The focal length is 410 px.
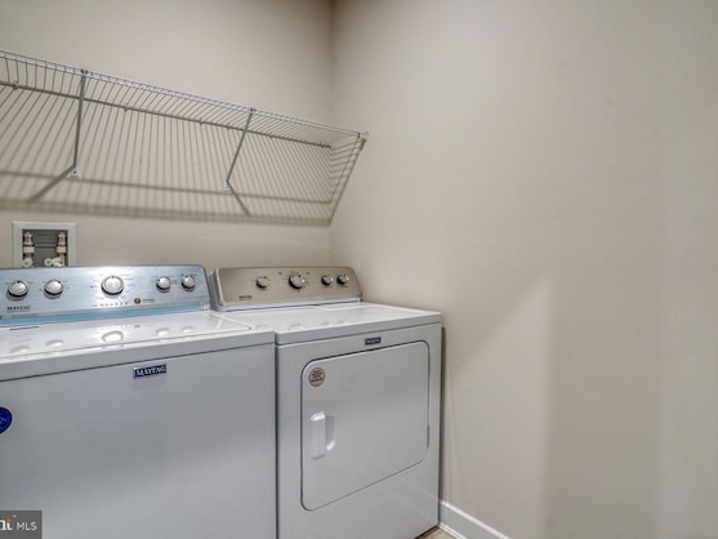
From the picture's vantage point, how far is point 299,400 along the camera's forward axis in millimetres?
1276

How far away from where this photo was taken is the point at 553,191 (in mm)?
1348

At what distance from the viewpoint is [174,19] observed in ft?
6.01

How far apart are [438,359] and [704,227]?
978 mm

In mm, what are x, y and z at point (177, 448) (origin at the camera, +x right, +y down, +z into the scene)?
(-474, 467, 1081)

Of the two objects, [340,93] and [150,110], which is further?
[340,93]

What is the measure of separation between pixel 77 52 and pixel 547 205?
1.85 metres

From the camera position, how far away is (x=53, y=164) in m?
1.60

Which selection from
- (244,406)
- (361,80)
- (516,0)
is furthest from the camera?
(361,80)

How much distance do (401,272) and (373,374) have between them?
60 cm

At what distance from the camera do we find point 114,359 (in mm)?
990

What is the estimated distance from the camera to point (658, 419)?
1118 mm

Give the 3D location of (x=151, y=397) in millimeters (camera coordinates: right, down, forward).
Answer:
(-521, 322, 1041)

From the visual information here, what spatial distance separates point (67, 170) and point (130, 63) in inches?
20.4

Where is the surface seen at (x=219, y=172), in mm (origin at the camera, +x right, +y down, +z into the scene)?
(-673, -471, 1999)

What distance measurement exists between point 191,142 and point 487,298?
58.6 inches

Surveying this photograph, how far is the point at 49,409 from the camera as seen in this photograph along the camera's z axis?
92 centimetres

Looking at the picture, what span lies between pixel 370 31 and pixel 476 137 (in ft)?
3.10

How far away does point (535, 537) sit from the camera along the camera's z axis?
139cm

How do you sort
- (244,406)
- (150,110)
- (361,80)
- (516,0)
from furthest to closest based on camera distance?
1. (361,80)
2. (150,110)
3. (516,0)
4. (244,406)

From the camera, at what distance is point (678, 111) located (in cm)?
107

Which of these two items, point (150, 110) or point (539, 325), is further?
point (150, 110)

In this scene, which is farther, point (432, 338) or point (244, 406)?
point (432, 338)
